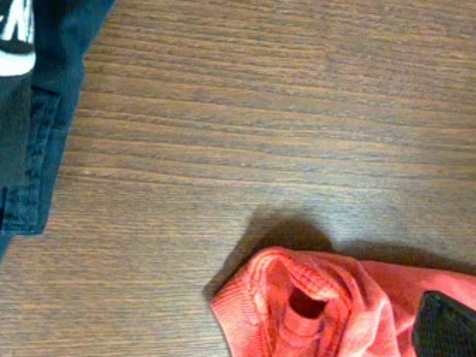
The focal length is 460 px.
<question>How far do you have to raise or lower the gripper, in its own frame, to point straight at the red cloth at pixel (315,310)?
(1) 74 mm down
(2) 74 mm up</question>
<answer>1</answer>
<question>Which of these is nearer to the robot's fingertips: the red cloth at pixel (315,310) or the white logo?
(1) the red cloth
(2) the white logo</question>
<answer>2</answer>
